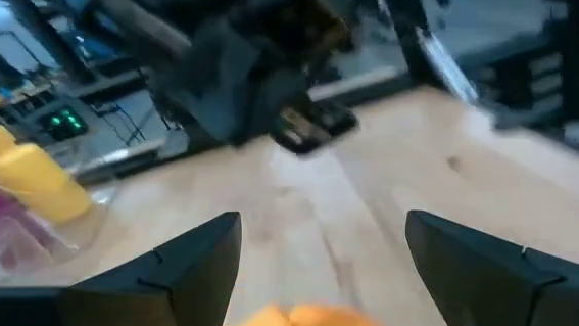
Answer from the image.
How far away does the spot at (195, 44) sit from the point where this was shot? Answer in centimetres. 20.8 cm from the camera.
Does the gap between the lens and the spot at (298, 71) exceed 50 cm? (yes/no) No
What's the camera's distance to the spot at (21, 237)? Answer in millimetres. Approximately 481 mm.
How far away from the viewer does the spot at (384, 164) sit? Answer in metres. Close to 0.404 m.
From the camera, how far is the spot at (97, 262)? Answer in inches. 16.5 in or so.
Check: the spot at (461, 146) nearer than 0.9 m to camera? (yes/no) Yes
